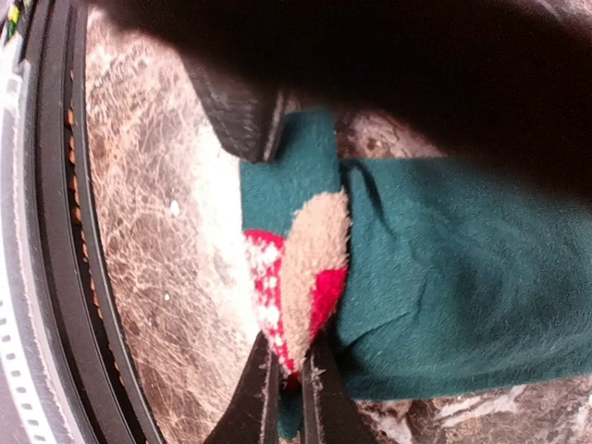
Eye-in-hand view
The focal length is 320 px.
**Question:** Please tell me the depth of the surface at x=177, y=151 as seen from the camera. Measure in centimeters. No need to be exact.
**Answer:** 12 cm

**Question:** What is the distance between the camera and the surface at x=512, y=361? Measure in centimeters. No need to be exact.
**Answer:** 8 cm

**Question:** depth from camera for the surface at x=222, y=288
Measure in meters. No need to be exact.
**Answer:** 0.11 m

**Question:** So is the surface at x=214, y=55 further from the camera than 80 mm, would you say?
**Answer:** No

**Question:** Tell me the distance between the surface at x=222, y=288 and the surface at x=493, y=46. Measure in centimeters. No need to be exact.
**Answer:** 14 cm

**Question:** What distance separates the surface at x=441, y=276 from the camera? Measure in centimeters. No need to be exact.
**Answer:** 8 cm

